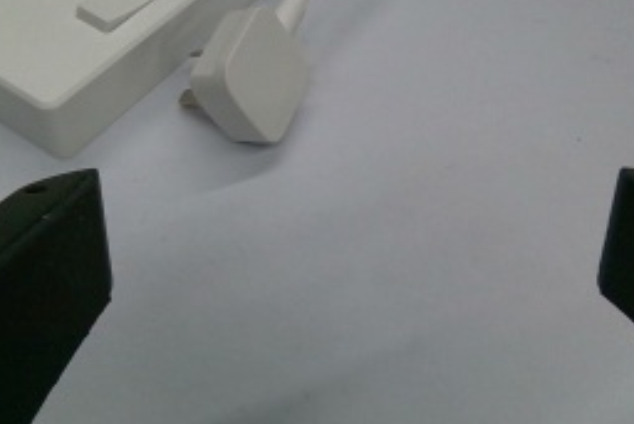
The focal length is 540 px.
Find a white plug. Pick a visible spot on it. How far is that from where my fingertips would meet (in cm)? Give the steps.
Where the fingertips would meet: pixel (365, 222), depth: about 11.4 cm
White plug: pixel (251, 68), depth: about 16.9 cm
Ahead = object depth - fingertip depth = 16.9 - 11.4 = 5.5 cm
Right of the fingertips: about -3.1 cm
Down from the fingertips: about -4.5 cm
Straight-line distance = sqrt(ahead^2 + right^2 + down^2) = sqrt(5.5^2 + (-3.1)^2 + (-4.5)^2) = 7.8 cm
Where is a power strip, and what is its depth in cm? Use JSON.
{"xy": [48, 8], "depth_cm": 17.7}
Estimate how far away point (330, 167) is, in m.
0.19
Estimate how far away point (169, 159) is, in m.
0.18
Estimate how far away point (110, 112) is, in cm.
18.1
